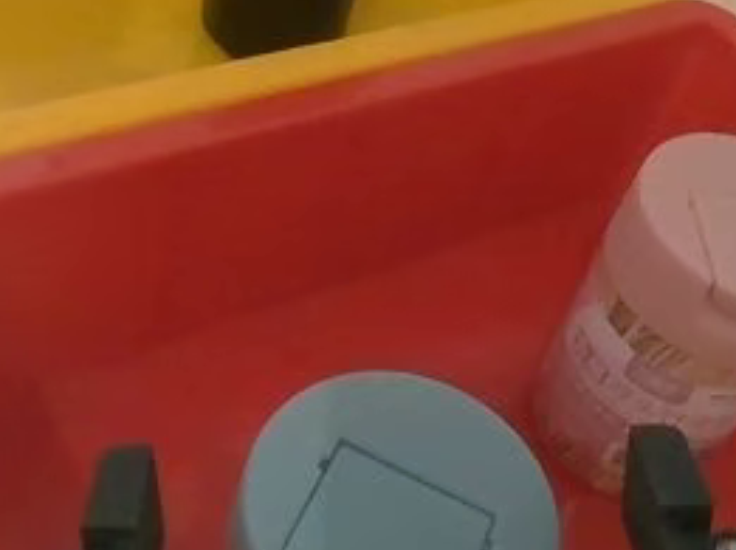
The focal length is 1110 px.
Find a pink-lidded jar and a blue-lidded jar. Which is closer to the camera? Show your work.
Pink-lidded jar: at (695, 297), depth ≈ 21.5 cm
Blue-lidded jar: at (376, 531), depth ≈ 16.1 cm
Depths: 16.1 < 21.5
Closer to the camera: blue-lidded jar
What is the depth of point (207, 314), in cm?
26.9
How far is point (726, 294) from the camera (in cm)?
21.2
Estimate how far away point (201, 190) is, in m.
0.236
